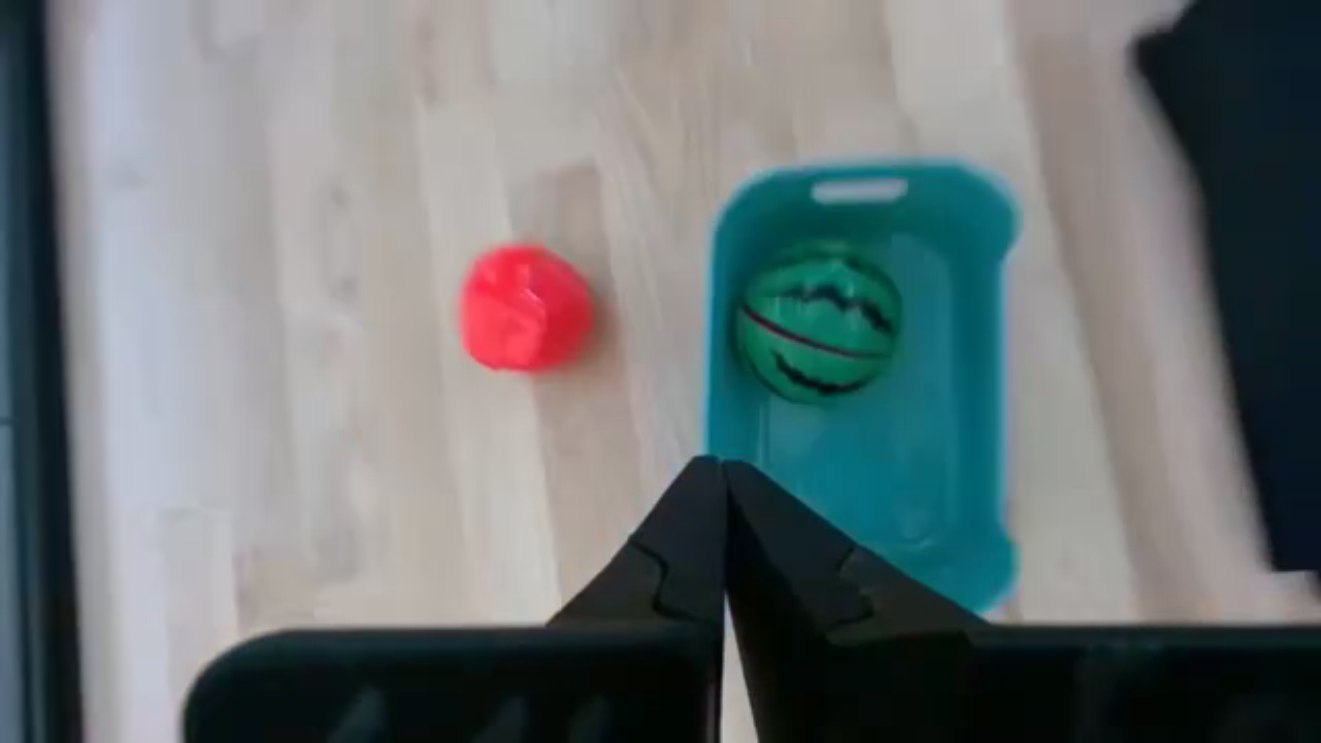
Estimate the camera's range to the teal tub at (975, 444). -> I'd say 25.8 centimeters.
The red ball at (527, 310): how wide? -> About 5.4 centimeters across.
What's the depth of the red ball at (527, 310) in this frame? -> Approximately 26.7 centimeters.
